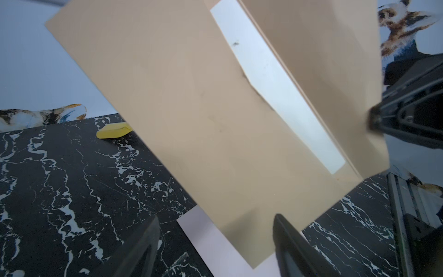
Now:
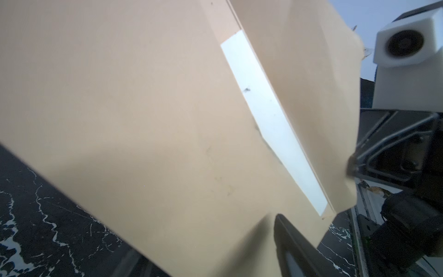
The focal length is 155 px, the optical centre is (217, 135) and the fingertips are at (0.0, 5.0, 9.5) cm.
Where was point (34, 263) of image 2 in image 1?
[85, 228]
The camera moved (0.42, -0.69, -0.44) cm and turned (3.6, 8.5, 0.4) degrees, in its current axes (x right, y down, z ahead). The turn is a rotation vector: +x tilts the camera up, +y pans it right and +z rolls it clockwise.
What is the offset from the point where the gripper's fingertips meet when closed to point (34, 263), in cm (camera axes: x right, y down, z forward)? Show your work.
In image 1: (85, 228)
Lens distortion: small
With the camera's turn undone = (85, 228) rotated by (-3.6, -8.5, -0.4) degrees = (32, 260)
Shift in y = 260 - 263 = -3 px, too small to triangulate
Estimated depth ≈ 18.9 cm
Right of the camera ≈ -22.3 cm
Down from the camera ≈ 14.8 cm
From the fingertips = (right, down, depth) - fingertips = (-22.3, 14.8, 18.9) - (0.0, 5.0, 9.5) = (-22.3, 9.8, 9.4) cm
Is that point where the fingertips would close? no
